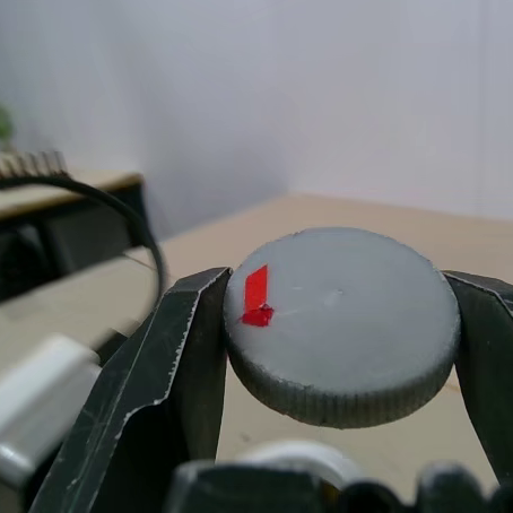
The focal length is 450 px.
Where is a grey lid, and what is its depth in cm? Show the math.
Location: (355, 349)
Endpoints: (228, 334), (459, 320)
Span in the image = sqrt((459 - 228)^2 + (334 - 320)^2) = 231 px
True span ≈ 4.4 cm
Distance = focal length * true span / span in the image = 450 * 4.4 / 231 = 8.6 cm
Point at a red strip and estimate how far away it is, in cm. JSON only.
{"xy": [257, 312], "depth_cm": 8.7}
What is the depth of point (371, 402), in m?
0.073
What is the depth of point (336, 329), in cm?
8.3
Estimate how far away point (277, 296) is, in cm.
8.9
